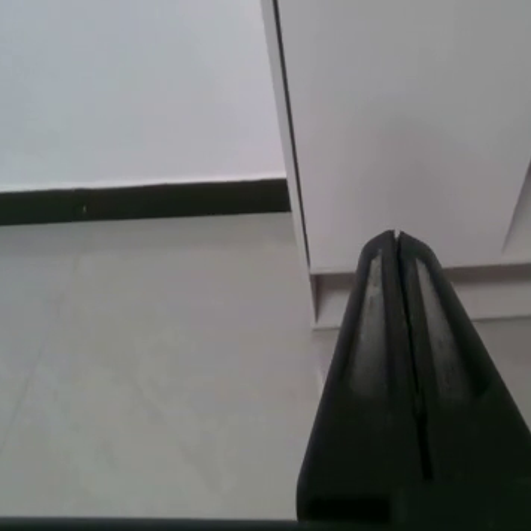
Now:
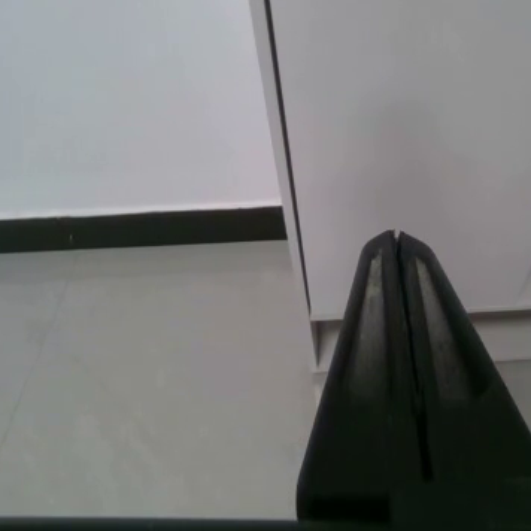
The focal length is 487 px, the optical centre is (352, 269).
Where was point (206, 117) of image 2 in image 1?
[213, 91]
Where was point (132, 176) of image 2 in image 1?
[143, 149]
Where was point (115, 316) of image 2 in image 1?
[128, 281]
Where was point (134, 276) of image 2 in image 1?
[145, 245]
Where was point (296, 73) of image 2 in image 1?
[298, 31]
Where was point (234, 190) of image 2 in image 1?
[239, 163]
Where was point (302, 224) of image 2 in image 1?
[303, 175]
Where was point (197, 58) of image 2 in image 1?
[206, 36]
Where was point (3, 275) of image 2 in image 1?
[21, 244]
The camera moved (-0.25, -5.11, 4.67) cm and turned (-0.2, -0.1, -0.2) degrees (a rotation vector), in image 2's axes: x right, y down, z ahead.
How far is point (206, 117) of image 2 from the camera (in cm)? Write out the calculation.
Match in image 1: (213, 91)
Lens distortion: small
With the camera's turn undone = (213, 91) rotated by (0.2, 0.1, 0.2) degrees = (214, 89)
Parallax in y = 89 - 117 = -28 px
Pixels from centre = 89 - 269 = -180 px
Depth = (focal length * move down - pixels from centre * move ahead) / parallax = (487 * (-5.11) - (-180) * 4.67) / (-28) = (-2488.57 - (-840.6)) / (-28) = -1647.97 / (-28) = 58.9 cm
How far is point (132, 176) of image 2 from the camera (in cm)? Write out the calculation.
Match in image 1: (143, 149)
Lens distortion: small
With the camera's turn undone = (143, 149) rotated by (0.2, 0.1, 0.2) degrees = (144, 147)
Parallax in y = 147 - 176 = -29 px
Pixels from centre = 147 - 269 = -122 px
Depth = (focal length * move down - pixels from centre * move ahead) / parallax = (487 * (-5.11) - (-122) * 4.67) / (-29) = (-2488.57 - (-569.74)) / (-29) = -1918.83 / (-29) = 66.2 cm
